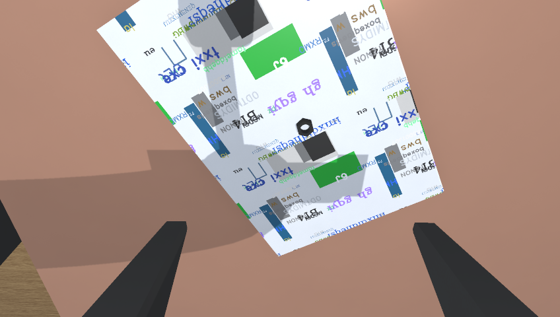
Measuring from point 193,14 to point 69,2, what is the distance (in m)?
0.068

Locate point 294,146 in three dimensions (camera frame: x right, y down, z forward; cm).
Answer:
(1.0, -0.8, 20.8)

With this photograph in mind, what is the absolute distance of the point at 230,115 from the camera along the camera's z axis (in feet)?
0.639

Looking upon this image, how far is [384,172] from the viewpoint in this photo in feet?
0.723

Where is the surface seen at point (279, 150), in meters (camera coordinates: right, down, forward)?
(0.000, -0.005, 0.209)

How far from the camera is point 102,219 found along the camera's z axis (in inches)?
9.80

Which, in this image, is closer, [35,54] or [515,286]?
[35,54]

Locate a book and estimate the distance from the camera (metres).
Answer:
(274, 82), 0.184 metres

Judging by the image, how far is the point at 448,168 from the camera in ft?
0.758

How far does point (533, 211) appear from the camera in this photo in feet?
0.840

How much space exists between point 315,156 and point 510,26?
0.134m

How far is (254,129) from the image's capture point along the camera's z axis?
7.87 inches

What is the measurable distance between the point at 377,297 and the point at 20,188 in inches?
12.53

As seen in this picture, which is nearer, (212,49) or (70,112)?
(212,49)

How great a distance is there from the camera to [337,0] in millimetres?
162

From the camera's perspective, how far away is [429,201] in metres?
0.247

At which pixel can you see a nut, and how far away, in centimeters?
(305, 131), 19.9 centimeters

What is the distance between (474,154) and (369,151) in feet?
0.263

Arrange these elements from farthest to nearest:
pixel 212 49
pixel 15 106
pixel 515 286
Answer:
pixel 515 286 → pixel 15 106 → pixel 212 49
